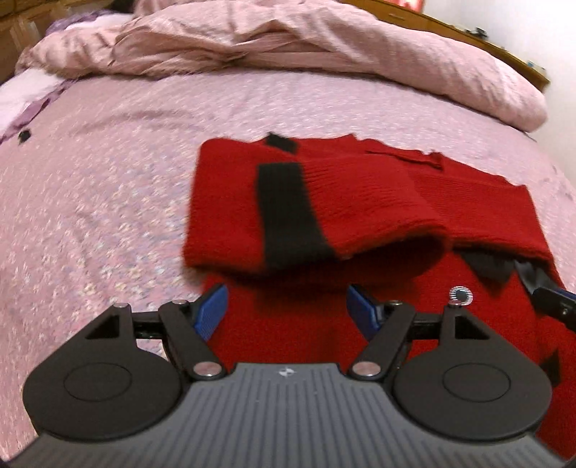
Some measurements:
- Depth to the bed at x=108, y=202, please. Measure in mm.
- 232 mm.
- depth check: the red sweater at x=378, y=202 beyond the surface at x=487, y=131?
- No.
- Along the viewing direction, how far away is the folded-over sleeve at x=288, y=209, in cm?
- 19.4 cm.
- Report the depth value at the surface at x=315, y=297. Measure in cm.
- 18.7 cm.
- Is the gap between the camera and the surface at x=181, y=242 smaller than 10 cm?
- No.
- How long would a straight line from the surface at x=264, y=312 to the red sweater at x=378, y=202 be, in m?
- 0.108 m.
